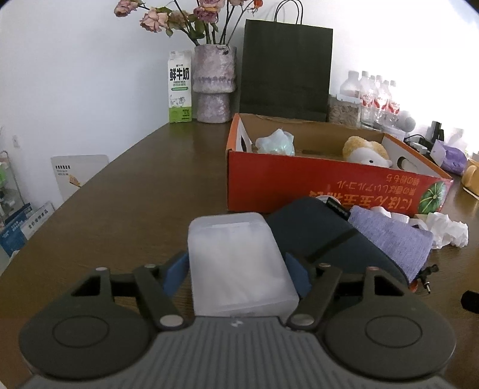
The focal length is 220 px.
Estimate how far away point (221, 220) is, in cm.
16.4
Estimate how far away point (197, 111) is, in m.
0.66
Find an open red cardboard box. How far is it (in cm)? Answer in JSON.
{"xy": [314, 187], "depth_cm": 22.9}
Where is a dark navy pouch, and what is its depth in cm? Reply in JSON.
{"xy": [326, 236], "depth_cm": 16.7}
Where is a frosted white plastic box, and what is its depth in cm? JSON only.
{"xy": [239, 266], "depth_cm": 12.7}
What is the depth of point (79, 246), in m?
0.19
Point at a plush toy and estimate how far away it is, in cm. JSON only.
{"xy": [365, 151], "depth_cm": 33.2}
